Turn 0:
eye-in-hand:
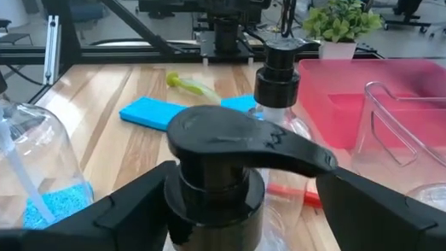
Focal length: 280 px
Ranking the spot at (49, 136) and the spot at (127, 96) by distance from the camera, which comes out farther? The spot at (127, 96)
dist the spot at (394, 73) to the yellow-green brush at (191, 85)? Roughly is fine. 39 cm
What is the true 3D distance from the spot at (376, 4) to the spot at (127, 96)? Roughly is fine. 540 cm
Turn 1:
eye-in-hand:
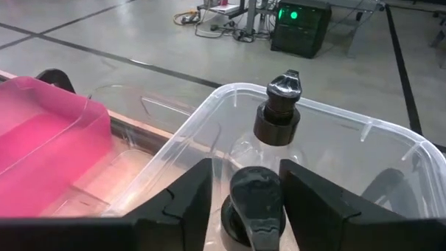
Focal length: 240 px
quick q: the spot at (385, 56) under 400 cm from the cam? Yes
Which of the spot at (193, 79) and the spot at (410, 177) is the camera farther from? The spot at (193, 79)
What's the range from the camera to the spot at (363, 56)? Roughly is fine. 268 cm
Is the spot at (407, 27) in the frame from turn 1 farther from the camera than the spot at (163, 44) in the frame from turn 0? Yes
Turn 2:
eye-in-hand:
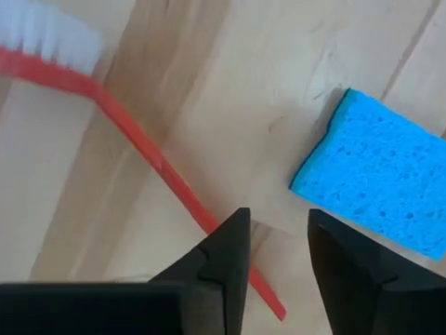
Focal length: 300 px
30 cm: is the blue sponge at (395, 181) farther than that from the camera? No
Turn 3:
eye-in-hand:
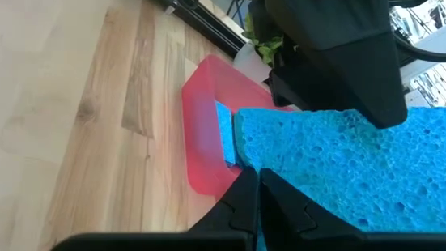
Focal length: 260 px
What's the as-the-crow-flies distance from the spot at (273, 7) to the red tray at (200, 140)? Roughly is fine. 23 cm
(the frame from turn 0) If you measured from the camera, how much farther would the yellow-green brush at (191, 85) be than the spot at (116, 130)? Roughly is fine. 9 cm
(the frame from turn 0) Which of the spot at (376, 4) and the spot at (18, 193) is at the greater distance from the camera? The spot at (376, 4)
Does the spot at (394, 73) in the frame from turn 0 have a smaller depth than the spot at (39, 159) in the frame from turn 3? No
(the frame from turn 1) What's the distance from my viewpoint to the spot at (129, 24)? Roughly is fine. 318 cm
